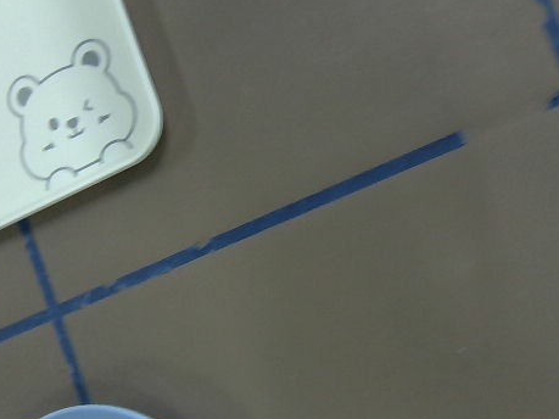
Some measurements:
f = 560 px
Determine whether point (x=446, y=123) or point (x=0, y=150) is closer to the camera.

Point (x=446, y=123).

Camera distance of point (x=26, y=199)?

424 mm.

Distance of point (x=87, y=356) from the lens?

411 mm.

